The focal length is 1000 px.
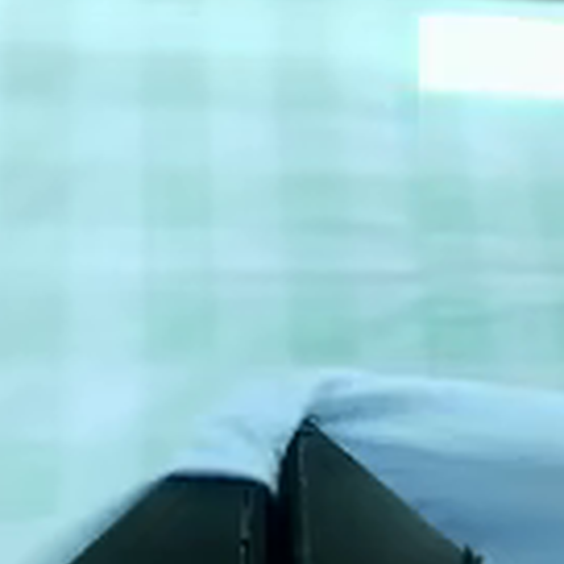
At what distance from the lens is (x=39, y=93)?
1.872 ft

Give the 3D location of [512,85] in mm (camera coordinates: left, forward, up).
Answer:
(-146, 635, 125)

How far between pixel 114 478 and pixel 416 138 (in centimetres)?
27.0

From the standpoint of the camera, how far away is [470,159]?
0.607 m

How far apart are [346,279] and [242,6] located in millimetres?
189

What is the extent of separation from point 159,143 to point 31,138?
0.235 feet

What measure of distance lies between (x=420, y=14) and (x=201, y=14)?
0.464 feet

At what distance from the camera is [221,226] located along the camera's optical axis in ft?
1.841

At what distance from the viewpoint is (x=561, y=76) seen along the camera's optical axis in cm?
64.3

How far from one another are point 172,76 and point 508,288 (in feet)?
0.764

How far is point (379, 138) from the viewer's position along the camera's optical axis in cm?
60.1

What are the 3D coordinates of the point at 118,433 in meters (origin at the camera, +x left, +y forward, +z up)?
(0.083, 0.503, -0.077)

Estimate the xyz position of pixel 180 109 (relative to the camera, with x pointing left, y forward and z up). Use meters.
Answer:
(0.059, 0.585, 0.101)

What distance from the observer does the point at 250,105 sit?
596 mm

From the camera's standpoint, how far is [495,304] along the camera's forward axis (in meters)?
0.571

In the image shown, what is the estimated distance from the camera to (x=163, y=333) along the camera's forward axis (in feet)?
1.735

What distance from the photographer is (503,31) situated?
646mm

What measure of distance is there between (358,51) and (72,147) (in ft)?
0.622
